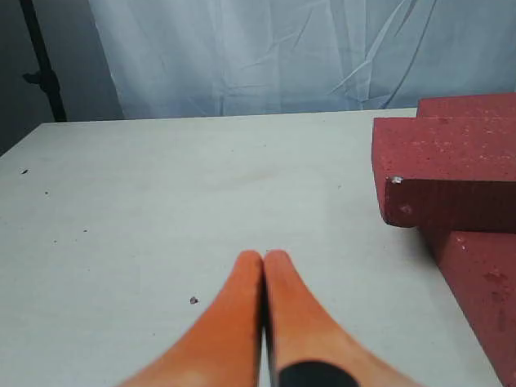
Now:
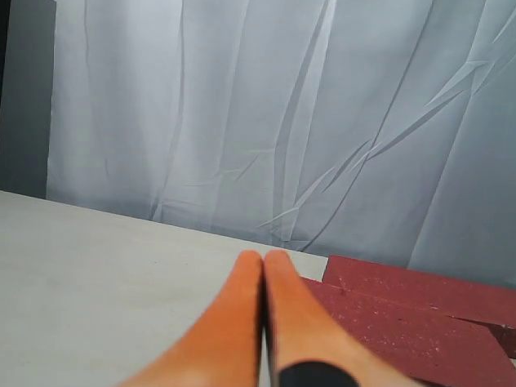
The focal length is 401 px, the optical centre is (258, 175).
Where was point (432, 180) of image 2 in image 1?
out of view
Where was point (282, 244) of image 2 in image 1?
[360, 105]
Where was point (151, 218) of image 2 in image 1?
[221, 111]
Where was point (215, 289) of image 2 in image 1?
[297, 156]
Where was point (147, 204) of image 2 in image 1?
[213, 96]
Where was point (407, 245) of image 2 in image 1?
[510, 69]
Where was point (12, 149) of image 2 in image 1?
[74, 74]
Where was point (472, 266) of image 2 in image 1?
out of view
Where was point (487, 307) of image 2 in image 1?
out of view
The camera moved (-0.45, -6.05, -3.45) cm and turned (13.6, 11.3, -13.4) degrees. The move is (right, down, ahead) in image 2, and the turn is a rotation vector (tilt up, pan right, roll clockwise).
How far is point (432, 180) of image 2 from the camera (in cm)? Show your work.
In image 1: out of view, so can't triangulate
Depth by eye ≈ 80.7 cm
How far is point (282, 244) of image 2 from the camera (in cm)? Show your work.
In image 1: (360, 105)
Lens distortion: small
Without the rotation = (360, 105) rotated by (-13.6, -11.3, 13.4) degrees = (281, 217)
Disparity in y = 217 - 244 = -27 px
Pixels from centre = 217 - 175 = 42 px
Depth = (focal length · move down - pixels from centre · move ahead) / disparity = (401 · (-6.05) - 42 · (-3.45)) / (-27) = (-2426.05 - (-144.9)) / (-27) = -2281.15 / (-27) = 84.5 cm
